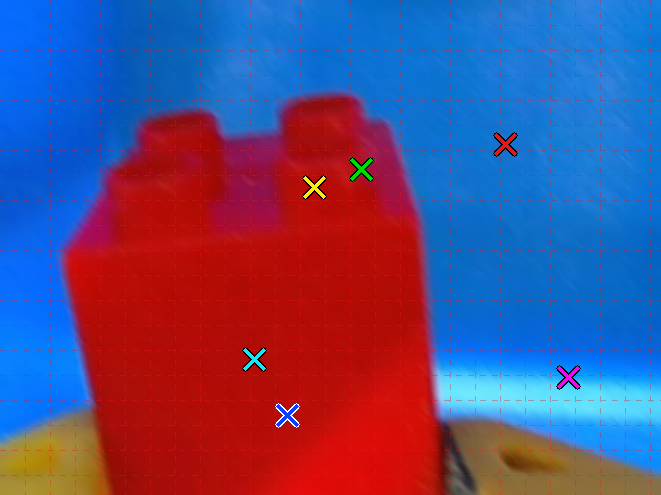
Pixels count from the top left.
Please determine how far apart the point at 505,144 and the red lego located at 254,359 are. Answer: Close to 0.107m.
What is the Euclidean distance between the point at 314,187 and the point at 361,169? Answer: Close to 0.005m.
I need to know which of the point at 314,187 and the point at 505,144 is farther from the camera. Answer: The point at 505,144.
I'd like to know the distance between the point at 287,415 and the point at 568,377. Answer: 0.117m
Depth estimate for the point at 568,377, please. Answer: Around 0.185m.
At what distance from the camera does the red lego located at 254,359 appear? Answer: About 0.079m.
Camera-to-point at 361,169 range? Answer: Looks like 0.078m.
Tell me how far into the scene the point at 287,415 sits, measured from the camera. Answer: About 0.081m.
